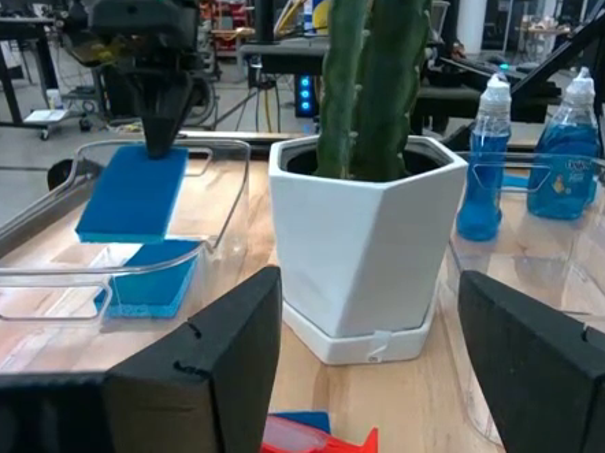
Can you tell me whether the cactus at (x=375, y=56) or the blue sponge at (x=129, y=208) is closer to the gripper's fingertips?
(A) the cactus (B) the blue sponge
A
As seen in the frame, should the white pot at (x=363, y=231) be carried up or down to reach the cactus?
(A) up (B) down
A
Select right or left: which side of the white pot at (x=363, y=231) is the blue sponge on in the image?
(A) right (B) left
B
